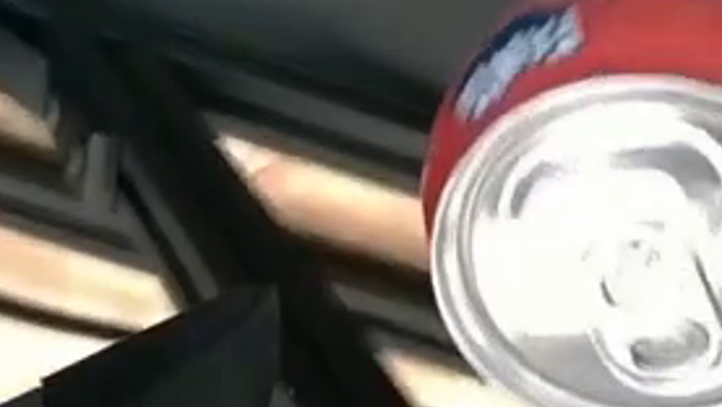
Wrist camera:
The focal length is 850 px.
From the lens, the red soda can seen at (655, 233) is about 9.3 centimetres away.
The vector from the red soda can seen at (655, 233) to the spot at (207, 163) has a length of 10.8 centimetres.
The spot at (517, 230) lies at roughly 9.8 centimetres from the camera.
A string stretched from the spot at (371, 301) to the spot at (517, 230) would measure 14.0 centimetres.
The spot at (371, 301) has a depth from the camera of 23.5 centimetres.
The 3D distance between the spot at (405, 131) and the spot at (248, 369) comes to 13.5 centimetres.
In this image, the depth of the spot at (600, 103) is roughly 8.8 centimetres.
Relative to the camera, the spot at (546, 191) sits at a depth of 9.5 centimetres.
